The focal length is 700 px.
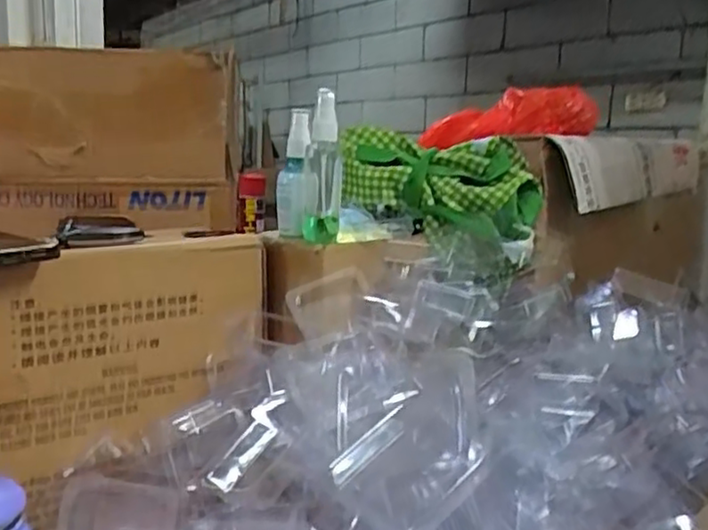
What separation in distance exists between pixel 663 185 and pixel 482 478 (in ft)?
1.70

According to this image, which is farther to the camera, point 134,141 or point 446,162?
point 134,141

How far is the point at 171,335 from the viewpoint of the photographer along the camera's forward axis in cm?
60.9

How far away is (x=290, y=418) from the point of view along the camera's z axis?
1.760ft

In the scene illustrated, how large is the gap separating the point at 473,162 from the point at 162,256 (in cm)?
32.9

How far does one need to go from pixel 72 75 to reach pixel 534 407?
0.60 metres

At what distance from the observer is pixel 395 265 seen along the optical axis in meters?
0.64

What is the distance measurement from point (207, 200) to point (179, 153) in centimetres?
7.5

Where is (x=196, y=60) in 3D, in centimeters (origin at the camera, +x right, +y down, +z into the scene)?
(-18.7, -24.3, 81.6)

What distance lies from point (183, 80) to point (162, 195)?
0.492 feet

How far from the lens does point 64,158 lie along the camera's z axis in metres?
0.80

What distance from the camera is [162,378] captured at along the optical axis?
0.61 meters

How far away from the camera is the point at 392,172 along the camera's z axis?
28.58 inches

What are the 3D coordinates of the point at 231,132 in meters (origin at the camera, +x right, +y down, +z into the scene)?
(-0.159, -0.173, 0.898)

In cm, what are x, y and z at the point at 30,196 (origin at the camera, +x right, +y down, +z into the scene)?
(-38.7, -8.3, 81.2)

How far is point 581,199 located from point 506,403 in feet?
0.99

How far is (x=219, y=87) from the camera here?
863 mm

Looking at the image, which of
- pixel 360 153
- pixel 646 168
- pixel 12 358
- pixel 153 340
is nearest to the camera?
pixel 12 358

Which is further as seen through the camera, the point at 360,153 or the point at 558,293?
the point at 360,153

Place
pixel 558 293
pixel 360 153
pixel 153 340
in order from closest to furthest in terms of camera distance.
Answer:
pixel 153 340 < pixel 558 293 < pixel 360 153

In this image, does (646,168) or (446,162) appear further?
(646,168)

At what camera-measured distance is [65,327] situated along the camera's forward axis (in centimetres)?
55.7

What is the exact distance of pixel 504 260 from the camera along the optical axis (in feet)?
2.19
